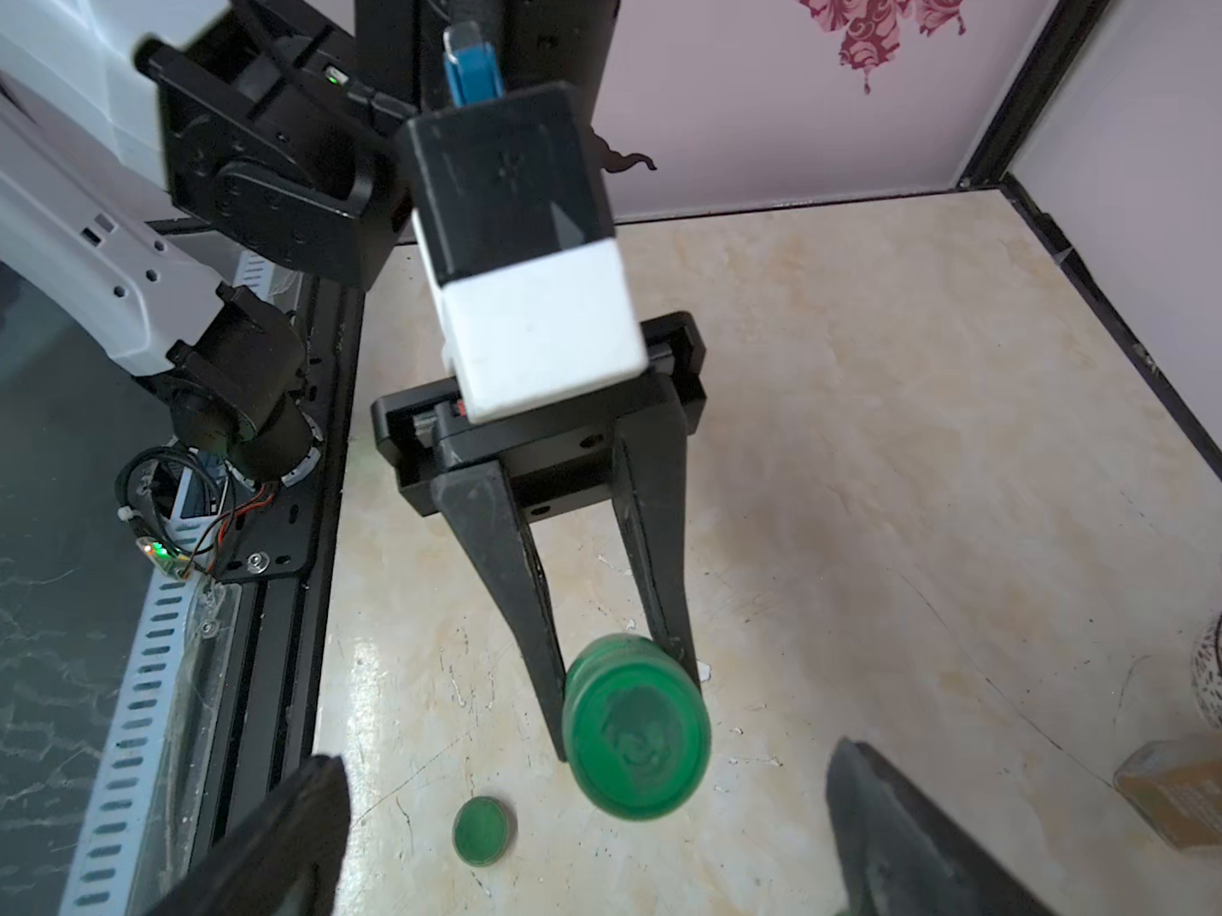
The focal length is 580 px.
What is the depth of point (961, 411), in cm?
49.9
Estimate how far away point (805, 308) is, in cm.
56.4
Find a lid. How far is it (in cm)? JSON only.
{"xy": [634, 741], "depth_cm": 12.8}
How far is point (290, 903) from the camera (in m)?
0.081
